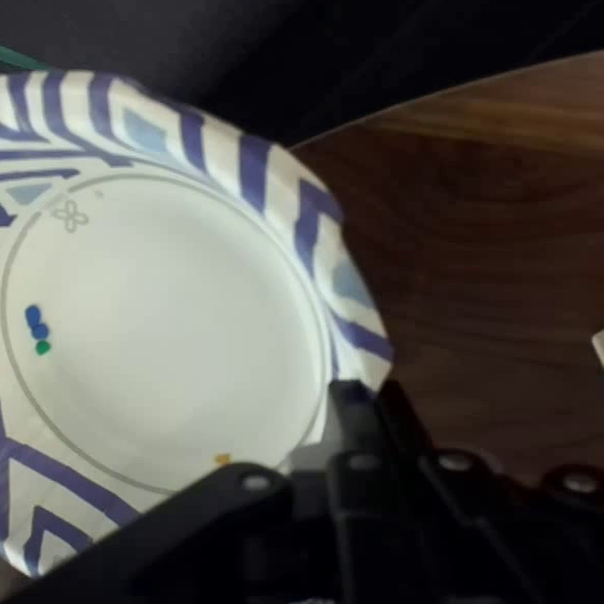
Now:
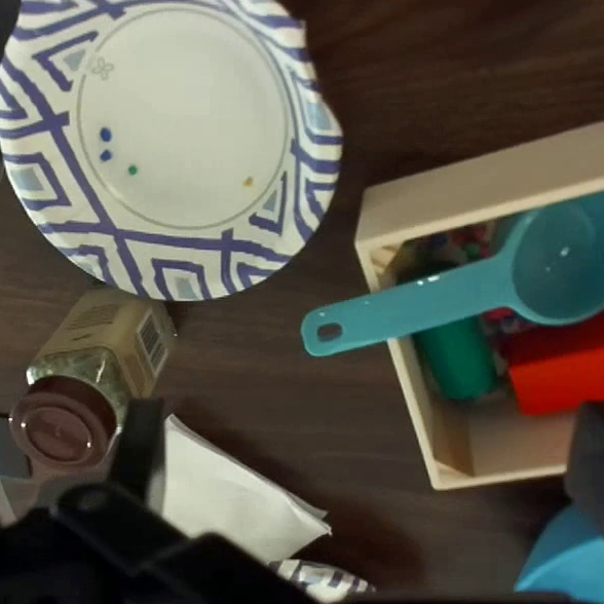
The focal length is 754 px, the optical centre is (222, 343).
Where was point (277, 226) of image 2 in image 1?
hidden
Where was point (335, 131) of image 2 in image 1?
hidden
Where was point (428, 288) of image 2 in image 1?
out of view
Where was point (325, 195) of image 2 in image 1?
hidden
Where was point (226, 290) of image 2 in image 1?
out of view
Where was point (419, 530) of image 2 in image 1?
out of view
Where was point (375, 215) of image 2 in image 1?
out of view
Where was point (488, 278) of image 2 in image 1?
out of view
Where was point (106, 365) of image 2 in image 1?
out of view
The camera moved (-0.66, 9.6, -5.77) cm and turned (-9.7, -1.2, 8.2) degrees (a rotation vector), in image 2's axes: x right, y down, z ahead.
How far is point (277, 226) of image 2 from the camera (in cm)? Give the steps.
Match in image 1: hidden, so can't triangulate
Depth ~ 33.2 cm
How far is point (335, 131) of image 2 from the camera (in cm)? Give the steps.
Match in image 1: hidden, so can't triangulate
Depth ~ 29.9 cm
